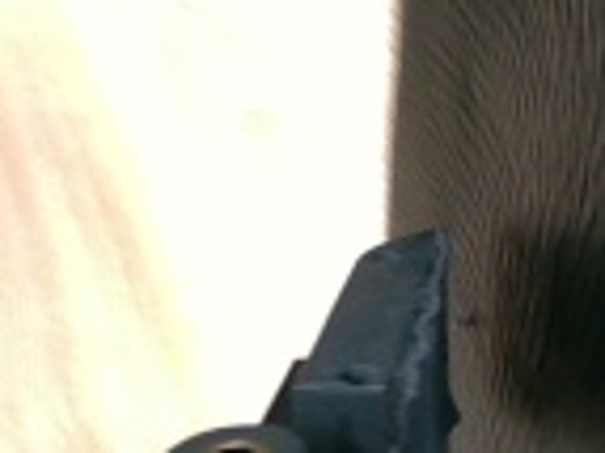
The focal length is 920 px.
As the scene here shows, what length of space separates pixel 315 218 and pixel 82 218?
0.071 m

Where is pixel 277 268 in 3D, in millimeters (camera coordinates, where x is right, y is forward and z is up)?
(-6, 273, -12)

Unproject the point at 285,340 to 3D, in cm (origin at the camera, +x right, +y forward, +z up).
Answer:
(-0.3, 25.6, -3.1)

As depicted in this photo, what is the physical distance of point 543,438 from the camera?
9.2 centimetres

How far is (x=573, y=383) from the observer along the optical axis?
0.279ft

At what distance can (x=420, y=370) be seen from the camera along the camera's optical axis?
7.9 cm

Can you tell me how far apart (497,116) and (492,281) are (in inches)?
0.81

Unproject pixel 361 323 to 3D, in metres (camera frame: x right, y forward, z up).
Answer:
(0.006, 0.084, -0.009)

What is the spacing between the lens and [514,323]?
0.095 metres

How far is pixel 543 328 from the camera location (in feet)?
0.290

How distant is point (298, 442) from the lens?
0.237 ft

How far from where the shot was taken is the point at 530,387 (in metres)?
0.093

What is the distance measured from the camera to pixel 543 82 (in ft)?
0.317

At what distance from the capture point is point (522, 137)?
0.104m
